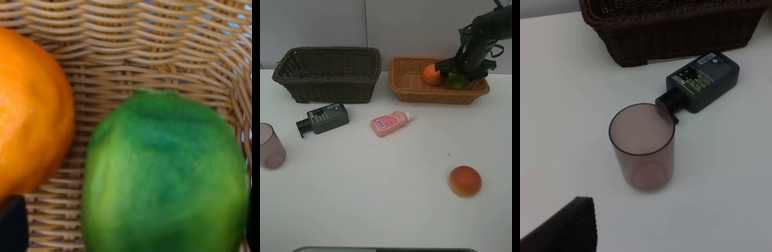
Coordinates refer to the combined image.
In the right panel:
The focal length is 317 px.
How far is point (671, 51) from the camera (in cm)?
52.6
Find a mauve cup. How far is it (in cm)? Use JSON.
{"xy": [642, 144], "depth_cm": 38.8}
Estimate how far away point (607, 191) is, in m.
0.39
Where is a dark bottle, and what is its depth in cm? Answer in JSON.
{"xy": [700, 81], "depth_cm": 45.8}
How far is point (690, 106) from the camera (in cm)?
45.8
